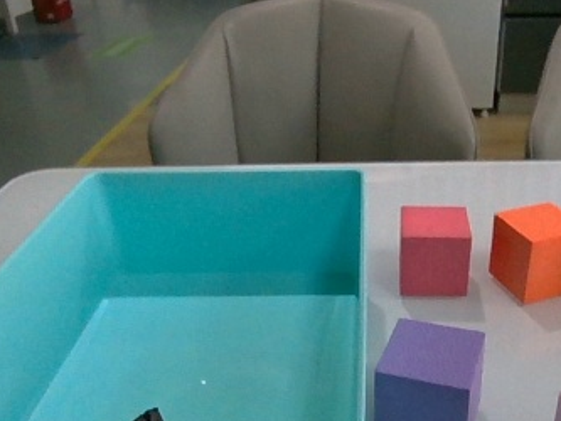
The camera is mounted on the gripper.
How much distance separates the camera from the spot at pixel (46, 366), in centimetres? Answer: That's 49.9 centimetres.
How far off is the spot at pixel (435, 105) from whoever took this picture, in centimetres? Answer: I'd say 90.9 centimetres.
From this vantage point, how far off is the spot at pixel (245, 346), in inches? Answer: The depth is 20.7 inches.
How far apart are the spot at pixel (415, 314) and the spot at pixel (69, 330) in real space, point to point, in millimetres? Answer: I'd say 274 millimetres.
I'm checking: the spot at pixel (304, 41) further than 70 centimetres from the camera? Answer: Yes
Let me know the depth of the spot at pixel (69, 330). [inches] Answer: It's 21.1 inches away.
